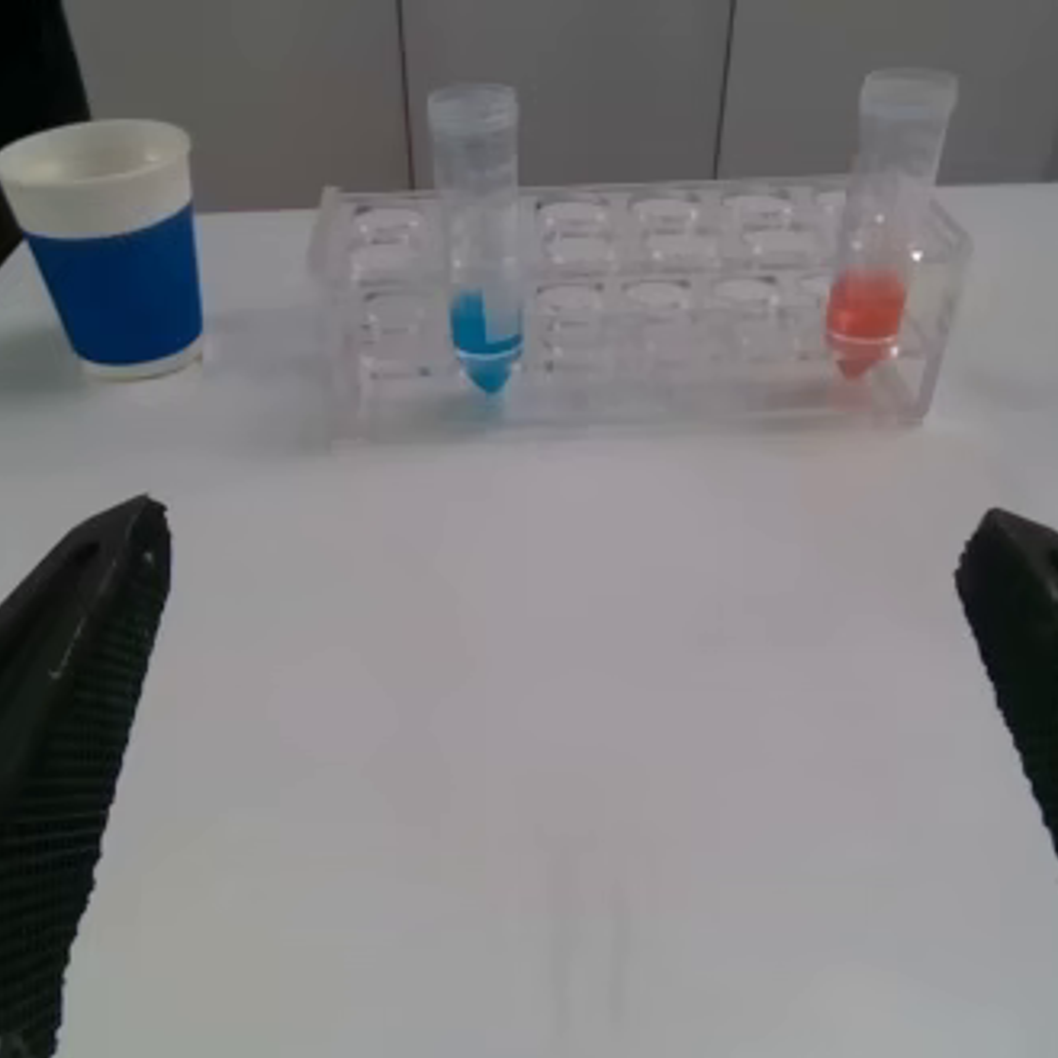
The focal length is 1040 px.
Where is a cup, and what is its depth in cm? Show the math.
Position in the image: (123, 278)
Endpoints: (87, 124), (107, 378)
Size in pixels = √((107 − 87)² + (378 − 124)²) = 255 px
Actual size ≈ 10.8 cm
Depth = focal length × actual size ÷ size in pixels = 1040 × 10.8 ÷ 255 = 44.0 cm
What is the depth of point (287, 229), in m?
0.58
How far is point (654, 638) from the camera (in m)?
0.33
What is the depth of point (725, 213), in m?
0.41
